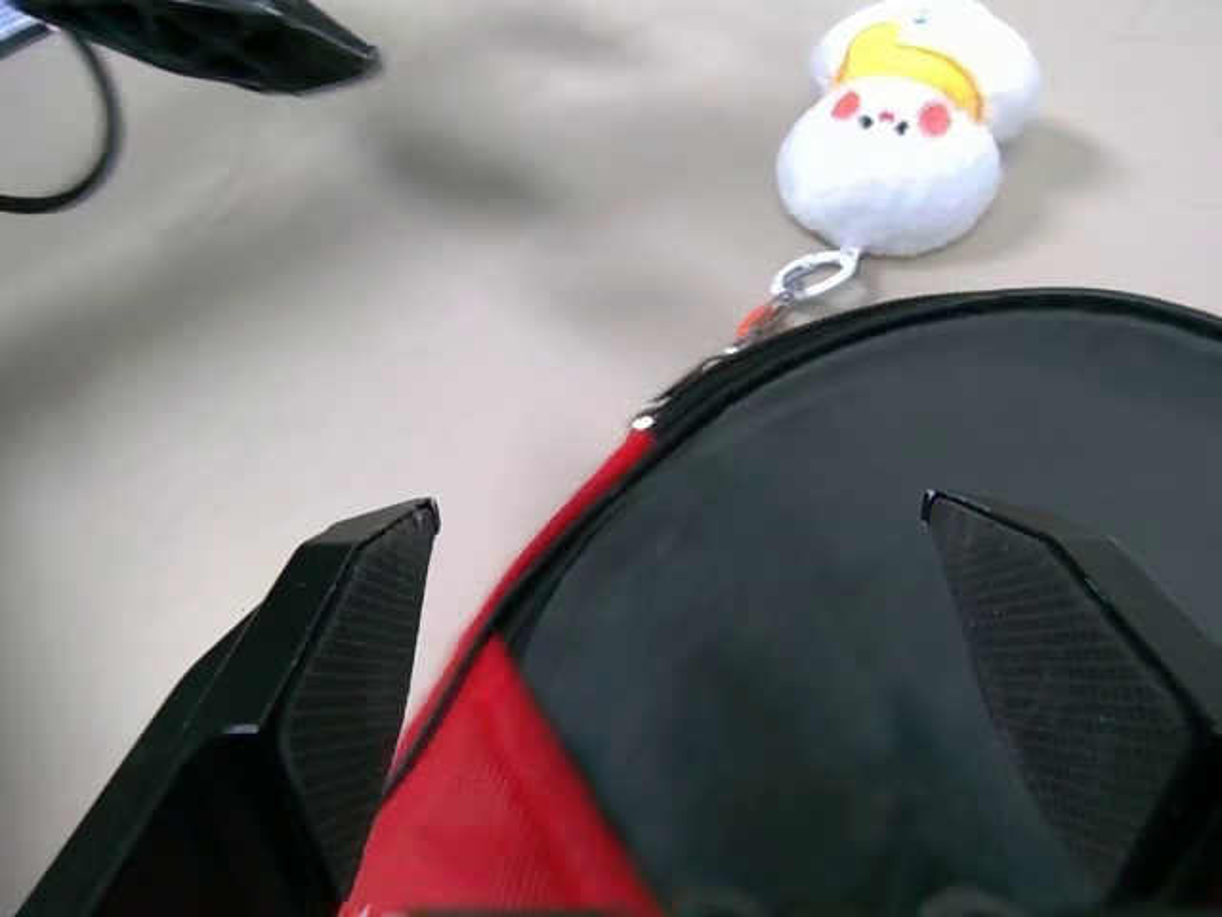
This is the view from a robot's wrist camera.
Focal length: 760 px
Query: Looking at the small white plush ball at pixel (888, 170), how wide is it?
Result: Approximately 5.4 cm
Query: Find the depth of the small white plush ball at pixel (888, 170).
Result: Approximately 19.8 cm
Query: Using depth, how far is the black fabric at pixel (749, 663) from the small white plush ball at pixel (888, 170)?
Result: Approximately 13.4 cm
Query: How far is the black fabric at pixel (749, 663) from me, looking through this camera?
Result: Approximately 15.3 cm
